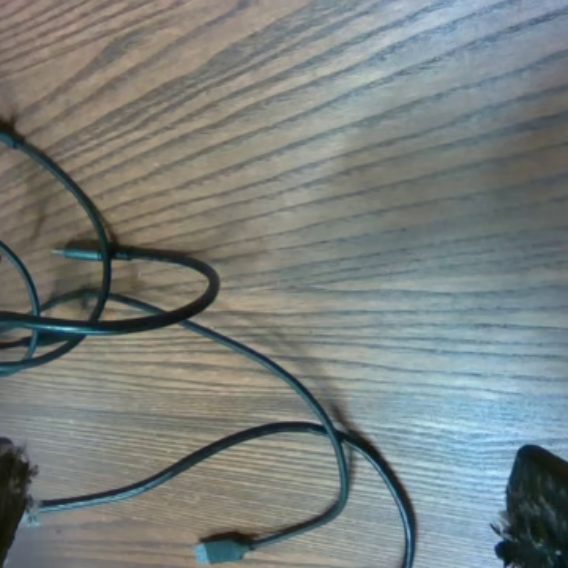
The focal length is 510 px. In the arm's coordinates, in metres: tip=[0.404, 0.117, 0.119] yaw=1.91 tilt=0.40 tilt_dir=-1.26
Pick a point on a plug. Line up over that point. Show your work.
Plug: at (235, 545)
Spot straight below the gripper: (401, 250)
Offset right in the image ≈ -0.077 m
Offset up in the image ≈ -0.202 m
Image right, in the arm's axes = (cos(yaw), sin(yaw)) = (cos(1.91), sin(1.91)) = (-0.333, 0.943)
Image up, in the arm's axes = (-sin(yaw), cos(yaw)) = (-0.943, -0.333)
Move = offset right × image right + offset up × image up = -0.077 × (-0.333, 0.943) + (-0.202) × (-0.943, -0.333) = (0.216, -0.005) m
New position = tip + move = (0.404, 0.117) + (0.216, -0.005) = (0.620, 0.112) m
Distance to move = √(0.216² + (-0.005)²) = 0.216 m
Lined up already (within 0.02 m)? 0.216 ≥ 0.02, so no
